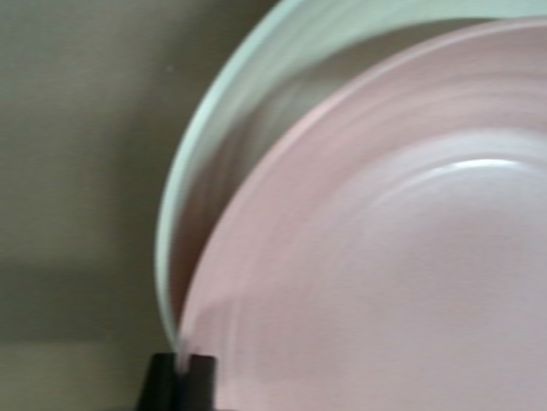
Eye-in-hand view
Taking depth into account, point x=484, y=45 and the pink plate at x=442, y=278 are 77 millimeters apart.
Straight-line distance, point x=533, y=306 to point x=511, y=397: 36 millimeters.
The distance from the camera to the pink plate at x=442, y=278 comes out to 193 millimeters.
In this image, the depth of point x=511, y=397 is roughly 211 millimeters.
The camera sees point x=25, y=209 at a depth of 170 millimeters.
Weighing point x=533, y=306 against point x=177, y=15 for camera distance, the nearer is point x=177, y=15.
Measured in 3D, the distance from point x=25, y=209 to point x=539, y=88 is 160 millimeters.
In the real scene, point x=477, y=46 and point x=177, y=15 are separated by 84 millimeters, point to point.
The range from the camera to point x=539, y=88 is 170 millimeters.
